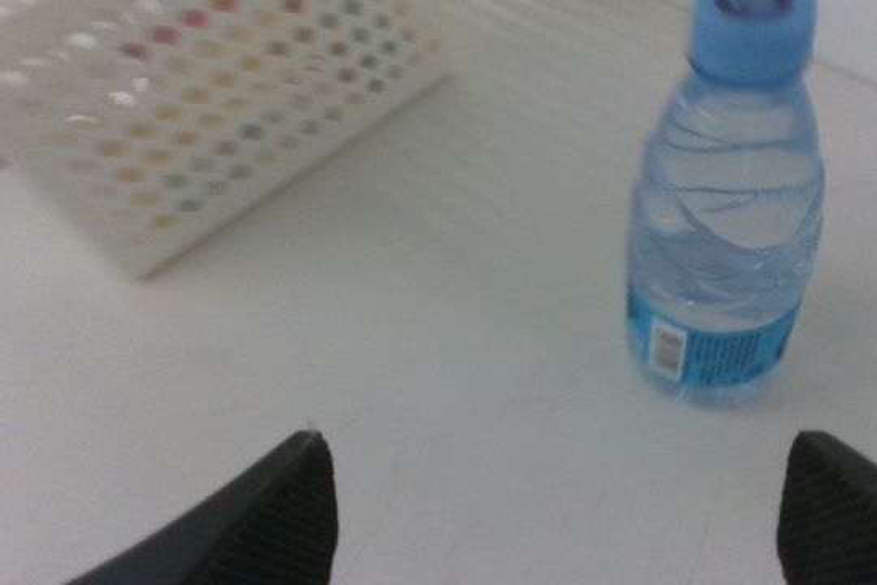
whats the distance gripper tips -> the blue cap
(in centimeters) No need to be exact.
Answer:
13
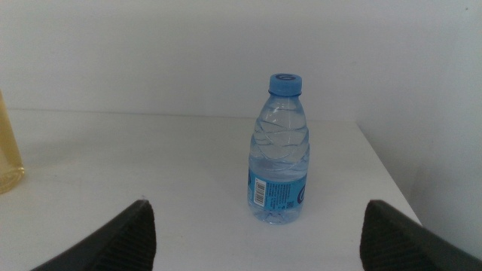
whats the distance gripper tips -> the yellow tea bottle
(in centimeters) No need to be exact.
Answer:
42
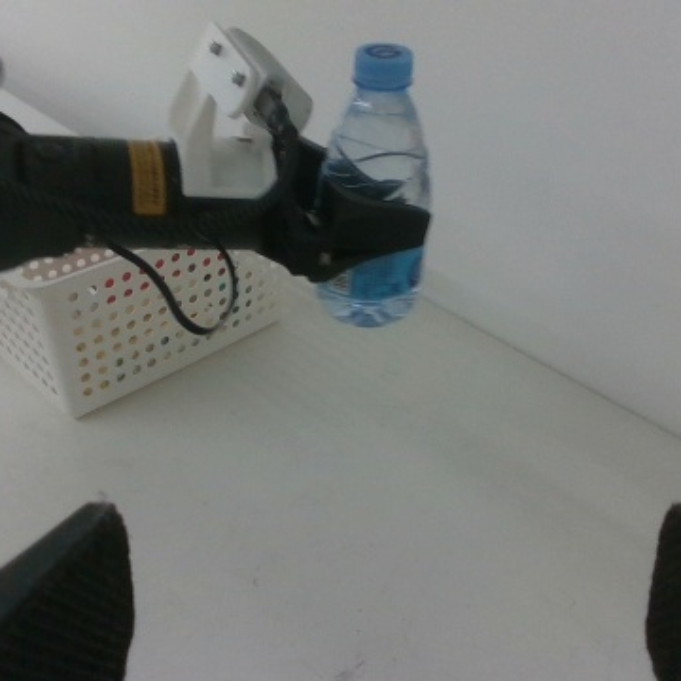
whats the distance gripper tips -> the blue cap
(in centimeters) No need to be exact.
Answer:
36
